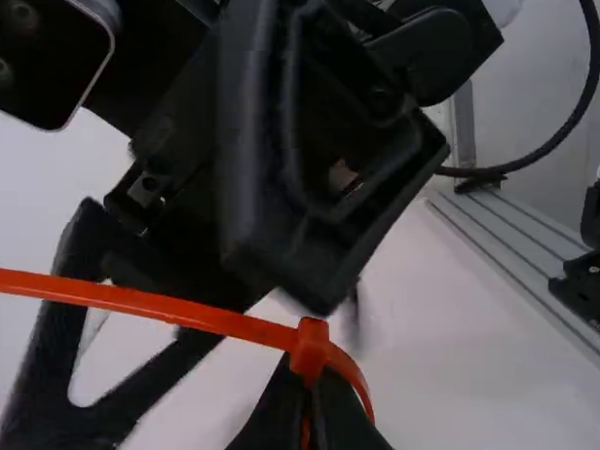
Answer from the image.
Between the surface at 391,321 and the surface at 586,331, which is at greater depth? Answer: the surface at 391,321
Next: the surface at 525,437 or the surface at 437,245, which is closer to the camera? Answer: the surface at 525,437
Can you measure the surface at 569,375 to the surface at 586,331, in mm? Answer: approximately 56 millimeters
Does the surface at 569,375 or the surface at 59,19 sit farther from the camera? Answer: the surface at 569,375
Quick check: how far is the surface at 525,437 from the surface at 391,321, in mm? Answer: approximately 209 millimeters
